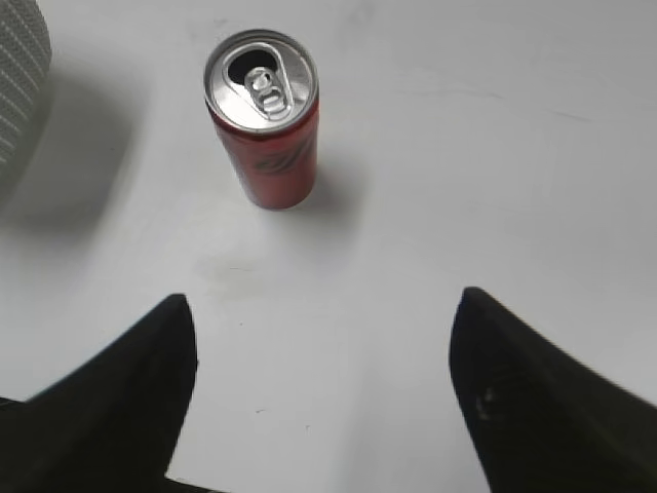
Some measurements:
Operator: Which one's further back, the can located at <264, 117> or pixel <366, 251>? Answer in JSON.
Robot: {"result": "pixel <366, 251>"}
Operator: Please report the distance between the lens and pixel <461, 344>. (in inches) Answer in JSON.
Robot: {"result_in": 4.5}
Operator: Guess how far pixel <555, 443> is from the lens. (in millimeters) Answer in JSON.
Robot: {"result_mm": 75}
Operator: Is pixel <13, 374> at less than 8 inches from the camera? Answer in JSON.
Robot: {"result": false}
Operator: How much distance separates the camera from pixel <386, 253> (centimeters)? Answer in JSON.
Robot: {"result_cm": 35.8}
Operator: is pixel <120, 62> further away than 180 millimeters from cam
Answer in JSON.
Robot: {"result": true}
